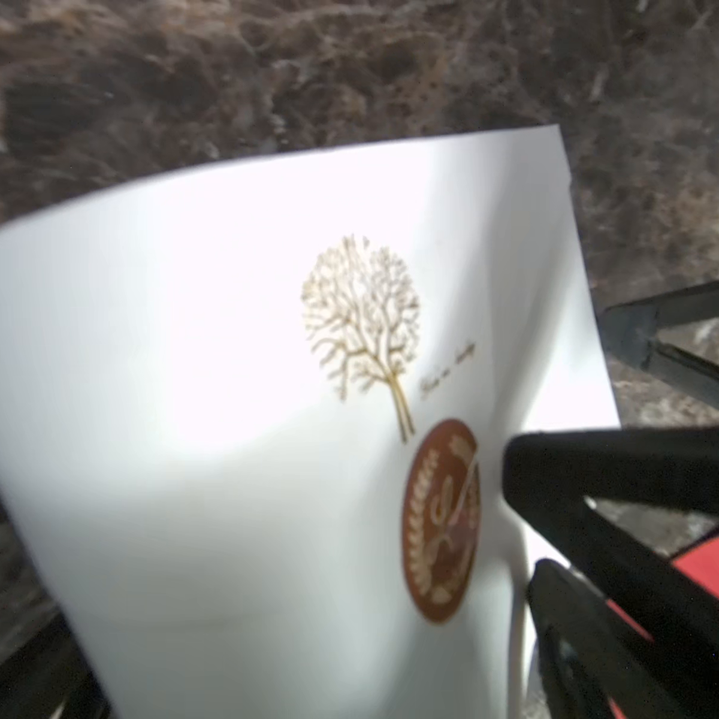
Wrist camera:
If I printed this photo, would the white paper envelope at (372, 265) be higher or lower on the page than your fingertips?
The white paper envelope at (372, 265) is higher in the photo.
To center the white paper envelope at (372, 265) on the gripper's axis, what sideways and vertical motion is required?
Move the gripper 0.8 cm right and 6.7 cm up.
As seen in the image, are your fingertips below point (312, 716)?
No.
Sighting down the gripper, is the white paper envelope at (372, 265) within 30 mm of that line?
No
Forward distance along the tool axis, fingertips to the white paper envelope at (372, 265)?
1.0 cm in the pointing direction.
